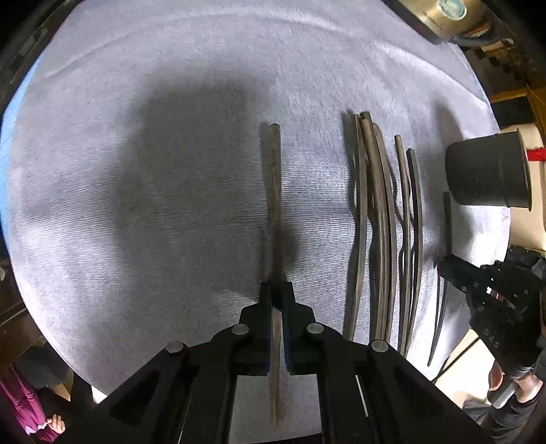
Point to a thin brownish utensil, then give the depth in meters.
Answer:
[276, 191], 0.104 meters

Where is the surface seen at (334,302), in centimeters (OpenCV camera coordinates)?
(3.8, 4.2, 12.0)

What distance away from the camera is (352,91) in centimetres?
10.7

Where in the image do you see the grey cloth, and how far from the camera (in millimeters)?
(170, 188), 93 millimeters

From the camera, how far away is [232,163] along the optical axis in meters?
0.098

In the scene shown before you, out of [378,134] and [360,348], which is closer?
[360,348]

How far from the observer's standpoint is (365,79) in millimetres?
108

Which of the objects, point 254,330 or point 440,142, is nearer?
point 254,330

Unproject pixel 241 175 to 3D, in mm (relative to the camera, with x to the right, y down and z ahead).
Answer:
(-15, -29, 100)

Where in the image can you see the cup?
[488, 170]

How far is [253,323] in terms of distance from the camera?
0.082 meters

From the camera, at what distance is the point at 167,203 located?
9.4 cm

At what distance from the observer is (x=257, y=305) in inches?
3.67

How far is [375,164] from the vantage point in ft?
0.364

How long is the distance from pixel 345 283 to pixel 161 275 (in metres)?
0.105

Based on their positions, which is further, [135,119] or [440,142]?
[440,142]

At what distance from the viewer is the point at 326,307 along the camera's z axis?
119 mm

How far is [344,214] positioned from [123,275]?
128mm

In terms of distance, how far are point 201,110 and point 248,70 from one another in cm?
3.7

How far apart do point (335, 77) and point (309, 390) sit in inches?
8.85
